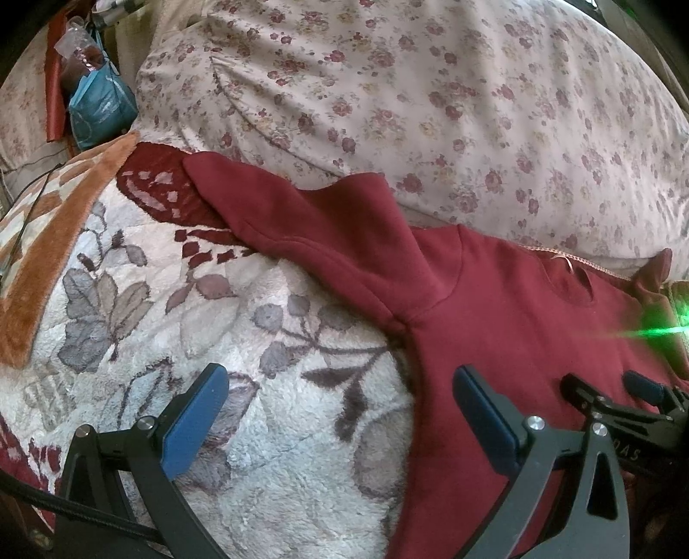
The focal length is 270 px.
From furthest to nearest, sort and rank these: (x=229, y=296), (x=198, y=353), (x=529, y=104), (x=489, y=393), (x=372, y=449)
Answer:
(x=529, y=104) → (x=229, y=296) → (x=198, y=353) → (x=372, y=449) → (x=489, y=393)

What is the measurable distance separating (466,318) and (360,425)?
0.326 ft

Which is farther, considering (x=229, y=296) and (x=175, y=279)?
(x=175, y=279)

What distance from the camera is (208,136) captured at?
345mm

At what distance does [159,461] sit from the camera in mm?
47

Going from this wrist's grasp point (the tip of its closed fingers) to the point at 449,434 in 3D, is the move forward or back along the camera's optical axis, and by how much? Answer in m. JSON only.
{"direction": "back", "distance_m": 0.021}

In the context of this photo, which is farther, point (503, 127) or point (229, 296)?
point (503, 127)

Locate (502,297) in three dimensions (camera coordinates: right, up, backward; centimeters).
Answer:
(13.8, -0.8, -19.6)

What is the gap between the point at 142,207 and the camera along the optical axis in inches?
9.48

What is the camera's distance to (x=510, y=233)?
30.4 centimetres

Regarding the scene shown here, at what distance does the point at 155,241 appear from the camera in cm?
25.2

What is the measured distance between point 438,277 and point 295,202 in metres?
0.179

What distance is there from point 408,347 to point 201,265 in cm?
22.2

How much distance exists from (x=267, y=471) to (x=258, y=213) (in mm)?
282

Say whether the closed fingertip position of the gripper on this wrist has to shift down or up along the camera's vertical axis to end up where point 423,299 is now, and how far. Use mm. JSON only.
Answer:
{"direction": "up", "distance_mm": 27}

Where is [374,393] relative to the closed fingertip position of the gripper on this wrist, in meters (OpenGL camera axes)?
(0.020, -0.025, -0.011)

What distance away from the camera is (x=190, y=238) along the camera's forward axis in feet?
0.922

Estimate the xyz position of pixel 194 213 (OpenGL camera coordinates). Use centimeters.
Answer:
(-18.9, 9.7, -29.4)

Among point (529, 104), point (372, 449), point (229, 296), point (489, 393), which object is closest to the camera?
point (489, 393)

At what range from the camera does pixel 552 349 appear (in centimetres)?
15.4

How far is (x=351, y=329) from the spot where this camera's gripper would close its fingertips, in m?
0.050

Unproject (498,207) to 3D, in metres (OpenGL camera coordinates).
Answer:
(0.208, 0.108, -0.294)

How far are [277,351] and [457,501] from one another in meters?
0.138

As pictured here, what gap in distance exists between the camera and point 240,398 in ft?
0.442

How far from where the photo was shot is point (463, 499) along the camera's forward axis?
0.086m

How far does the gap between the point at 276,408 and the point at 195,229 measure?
9.99 inches

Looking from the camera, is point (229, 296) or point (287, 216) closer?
point (229, 296)
